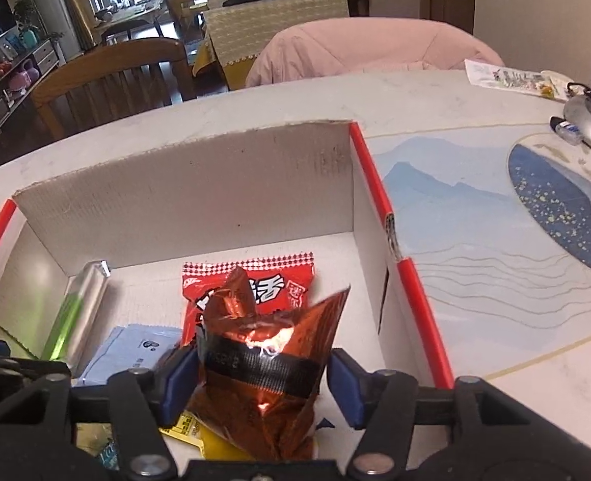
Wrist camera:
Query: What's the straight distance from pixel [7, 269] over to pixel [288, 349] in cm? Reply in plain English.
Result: Going straight from pixel [7, 269] to pixel [288, 349] covers 24 cm.
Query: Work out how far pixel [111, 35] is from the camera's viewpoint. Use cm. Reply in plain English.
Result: Along the camera's viewing axis, pixel [111, 35] is 281 cm out.
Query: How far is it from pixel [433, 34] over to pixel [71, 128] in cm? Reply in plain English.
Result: The Euclidean distance from pixel [433, 34] to pixel [71, 128] measures 95 cm.
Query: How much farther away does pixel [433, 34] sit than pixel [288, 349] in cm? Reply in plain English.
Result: With pixel [288, 349] set to zero depth, pixel [433, 34] sits at 46 cm.
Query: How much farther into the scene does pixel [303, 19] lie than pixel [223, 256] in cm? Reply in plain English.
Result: Pixel [303, 19] is more remote from the camera than pixel [223, 256] by 131 cm.
